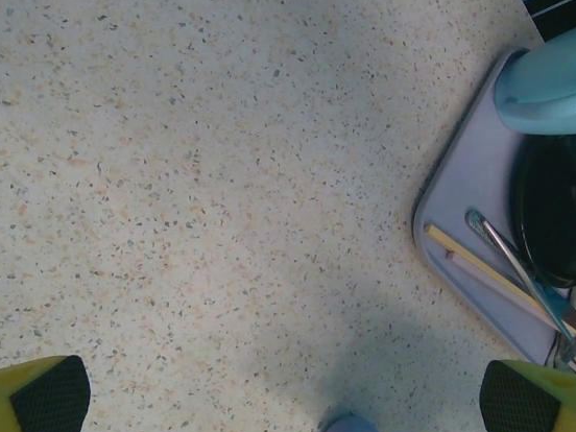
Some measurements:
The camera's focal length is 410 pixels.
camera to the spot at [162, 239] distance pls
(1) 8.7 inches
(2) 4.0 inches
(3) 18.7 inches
1
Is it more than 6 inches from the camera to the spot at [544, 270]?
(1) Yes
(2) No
1
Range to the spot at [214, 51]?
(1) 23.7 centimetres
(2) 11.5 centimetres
1
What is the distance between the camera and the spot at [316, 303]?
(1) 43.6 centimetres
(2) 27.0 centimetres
2
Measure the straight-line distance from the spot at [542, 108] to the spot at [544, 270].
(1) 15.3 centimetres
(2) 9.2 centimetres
1
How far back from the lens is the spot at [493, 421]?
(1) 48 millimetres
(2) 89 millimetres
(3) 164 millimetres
2
